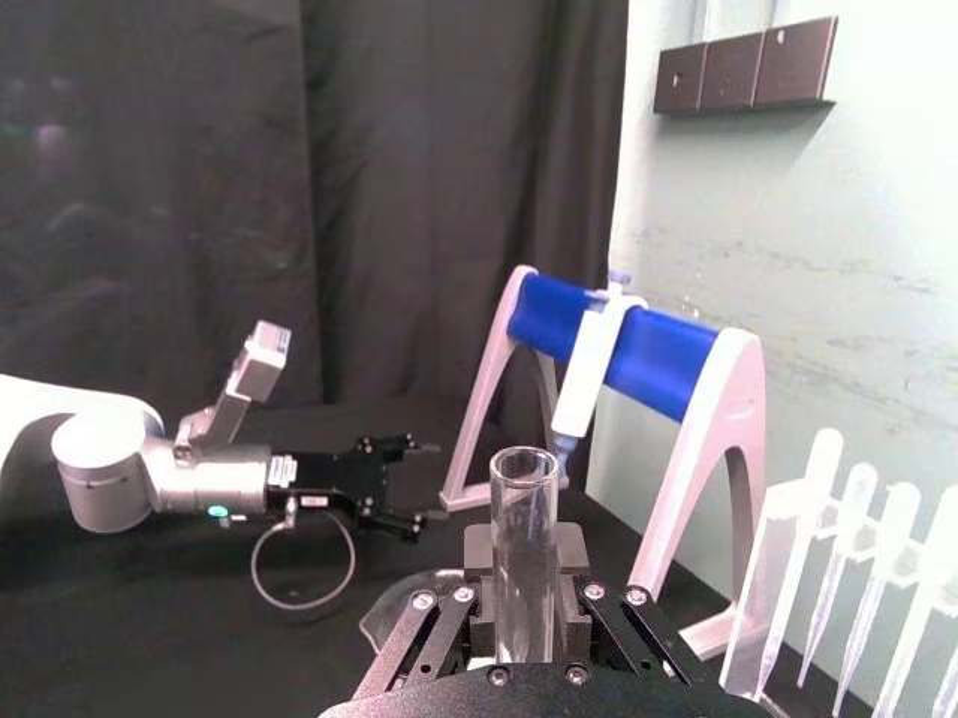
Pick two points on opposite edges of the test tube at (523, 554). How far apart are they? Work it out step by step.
Actual size ≈ 1.6 cm
Endpoints: (492, 555), (557, 553)
Size in the image = √((557 - 492)² + (555 - 553)²) = 65 px
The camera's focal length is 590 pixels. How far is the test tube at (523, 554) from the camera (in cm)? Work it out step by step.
Distance = focal length · actual size / size in the image = 590 · 1.6 / 65 = 14.5 cm
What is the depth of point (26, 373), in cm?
74.3
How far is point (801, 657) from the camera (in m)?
0.489
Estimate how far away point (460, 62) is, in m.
0.842
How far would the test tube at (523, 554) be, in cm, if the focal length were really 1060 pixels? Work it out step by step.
Distance = focal length · actual size / size in the image = 1060 · 1.6 / 65 = 26.1 cm
